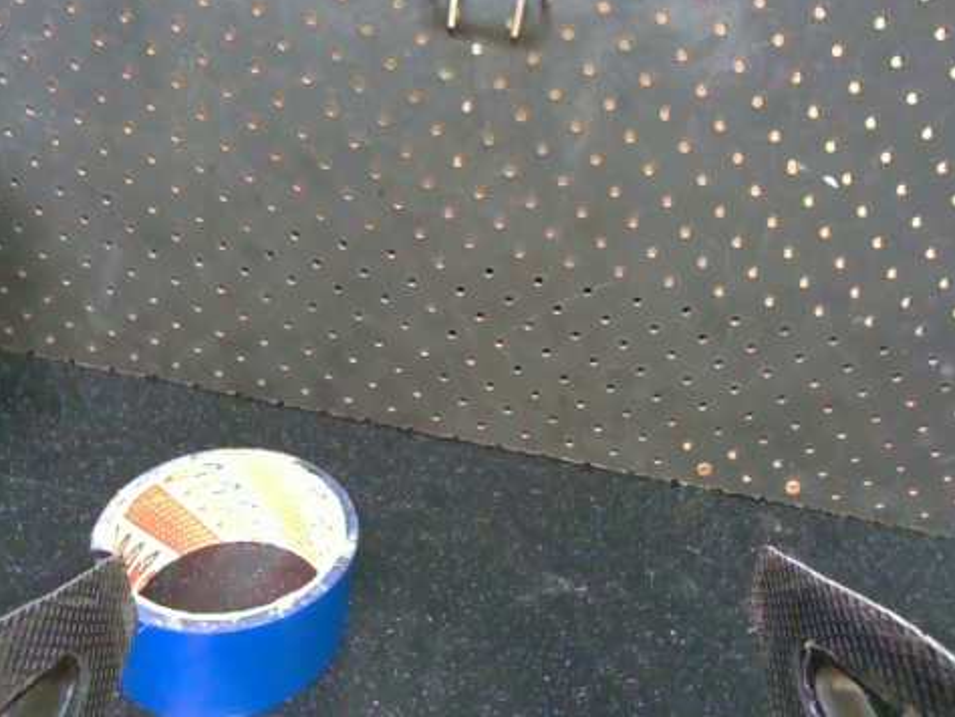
Robot, how far forward along the gripper's axis is the blue tape roll from your fingertips in metres?
Answer: 0.066
Robot, how far forward along the gripper's axis is the pegboard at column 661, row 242 from your fingertips in metres?
Answer: 0.241
Test item: indicate whether the blue tape roll is located left or right of the gripper.
Answer: left
